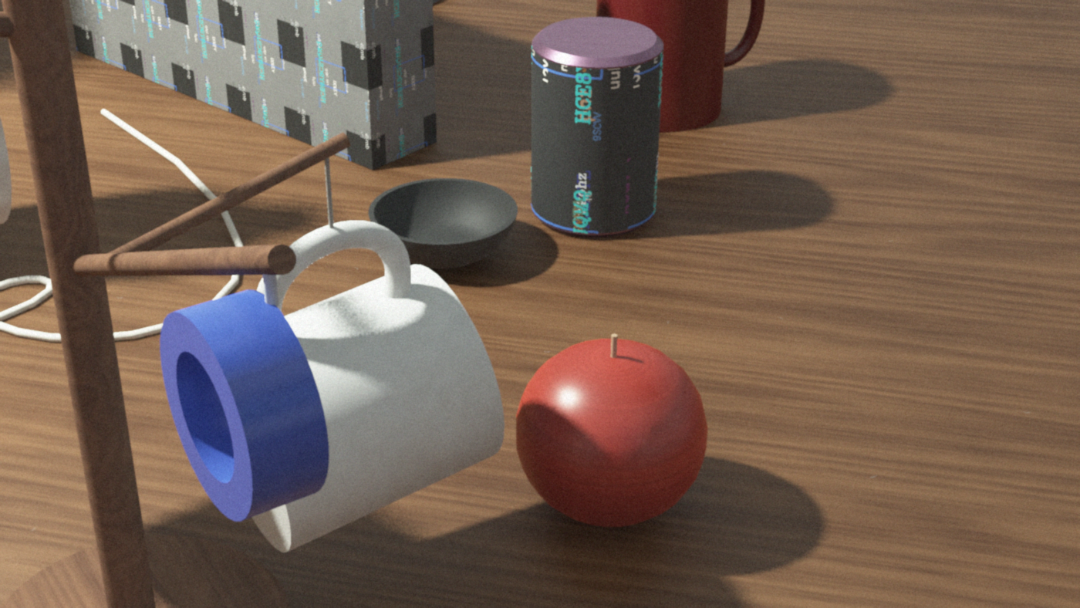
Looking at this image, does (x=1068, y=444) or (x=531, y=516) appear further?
(x=1068, y=444)

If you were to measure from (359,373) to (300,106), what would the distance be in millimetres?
470

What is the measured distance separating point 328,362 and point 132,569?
10.4 cm

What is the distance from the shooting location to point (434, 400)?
22.30 inches

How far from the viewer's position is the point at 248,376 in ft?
1.108

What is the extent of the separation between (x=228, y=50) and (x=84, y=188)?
55.3 centimetres

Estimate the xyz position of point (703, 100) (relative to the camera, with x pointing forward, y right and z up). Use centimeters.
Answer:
(102.2, 10.8, 13.5)

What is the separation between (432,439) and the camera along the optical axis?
1.870 ft

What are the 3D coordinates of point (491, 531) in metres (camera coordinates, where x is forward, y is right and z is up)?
(0.656, -0.021, -0.097)

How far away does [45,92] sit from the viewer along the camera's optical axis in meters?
0.466

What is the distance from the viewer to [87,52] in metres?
1.138

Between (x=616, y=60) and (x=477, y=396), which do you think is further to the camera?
(x=616, y=60)

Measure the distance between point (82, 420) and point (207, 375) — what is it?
17.3 centimetres

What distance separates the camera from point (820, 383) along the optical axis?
0.758m

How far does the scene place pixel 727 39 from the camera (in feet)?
3.864

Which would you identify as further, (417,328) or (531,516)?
(531,516)

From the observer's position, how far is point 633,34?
2.850 feet
